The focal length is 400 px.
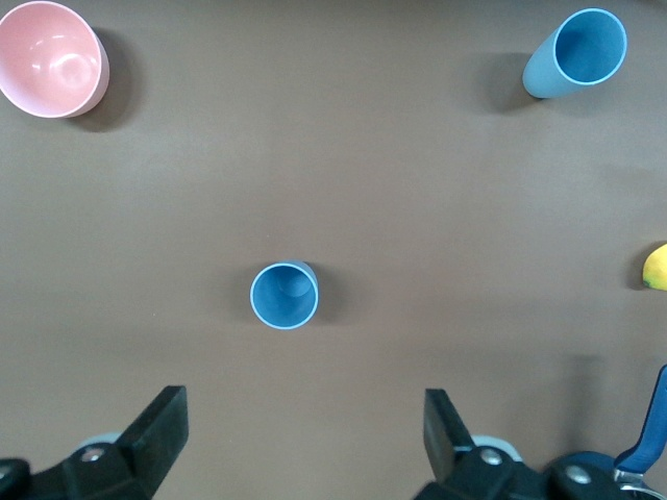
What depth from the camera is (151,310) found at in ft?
1.909

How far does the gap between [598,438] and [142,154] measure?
0.777 meters

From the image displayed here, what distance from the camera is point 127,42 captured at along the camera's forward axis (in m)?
0.536

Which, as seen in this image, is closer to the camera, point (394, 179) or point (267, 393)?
point (394, 179)

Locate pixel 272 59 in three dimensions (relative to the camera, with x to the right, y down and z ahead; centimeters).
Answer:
(-8.5, -25.6, 53.6)

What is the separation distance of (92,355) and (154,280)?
5.98 inches

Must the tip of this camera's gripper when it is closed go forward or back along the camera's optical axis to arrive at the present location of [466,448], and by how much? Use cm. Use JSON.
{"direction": "back", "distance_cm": 5.2}

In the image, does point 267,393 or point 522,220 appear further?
point 267,393

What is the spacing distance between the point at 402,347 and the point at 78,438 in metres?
0.511

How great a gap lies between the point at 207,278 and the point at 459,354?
1.237 feet

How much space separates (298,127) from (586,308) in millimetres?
478

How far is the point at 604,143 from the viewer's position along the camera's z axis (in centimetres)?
54.2

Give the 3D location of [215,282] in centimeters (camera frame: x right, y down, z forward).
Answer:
(-17.2, 4.4, 57.5)

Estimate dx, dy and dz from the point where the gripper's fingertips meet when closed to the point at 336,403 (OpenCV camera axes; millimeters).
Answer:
(11, 165, 431)

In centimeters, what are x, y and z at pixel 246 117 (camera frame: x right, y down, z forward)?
(-12.2, -18.3, 54.6)

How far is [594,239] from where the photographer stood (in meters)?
0.557

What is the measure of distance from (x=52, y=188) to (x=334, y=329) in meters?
0.445

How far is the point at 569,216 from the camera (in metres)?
0.554

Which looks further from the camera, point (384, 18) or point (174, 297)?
point (174, 297)

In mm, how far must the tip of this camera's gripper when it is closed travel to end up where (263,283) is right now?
357

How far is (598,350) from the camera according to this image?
0.576 meters

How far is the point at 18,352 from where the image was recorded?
593 millimetres

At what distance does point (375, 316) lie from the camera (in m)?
0.577

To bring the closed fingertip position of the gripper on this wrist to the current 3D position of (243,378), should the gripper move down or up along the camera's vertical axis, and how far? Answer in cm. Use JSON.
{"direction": "down", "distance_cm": 12.7}

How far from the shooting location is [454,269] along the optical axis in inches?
22.29
